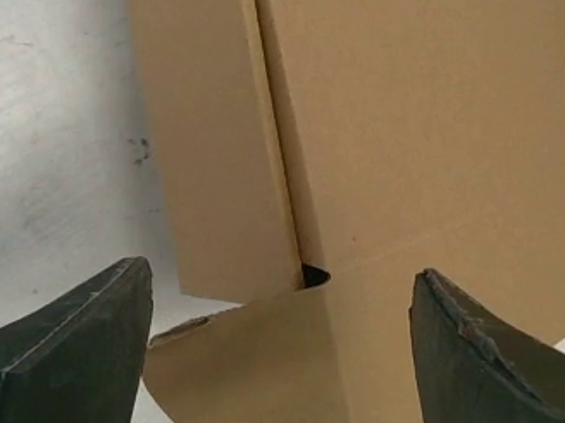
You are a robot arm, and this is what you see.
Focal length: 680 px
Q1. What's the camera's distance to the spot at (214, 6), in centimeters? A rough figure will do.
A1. 18 cm

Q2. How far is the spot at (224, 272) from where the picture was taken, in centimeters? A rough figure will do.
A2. 20 cm

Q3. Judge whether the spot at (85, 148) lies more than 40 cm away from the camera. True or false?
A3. false

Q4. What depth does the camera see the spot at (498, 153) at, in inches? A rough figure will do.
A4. 9 in

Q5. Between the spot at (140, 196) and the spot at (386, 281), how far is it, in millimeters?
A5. 128 mm

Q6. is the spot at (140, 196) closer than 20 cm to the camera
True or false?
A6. false

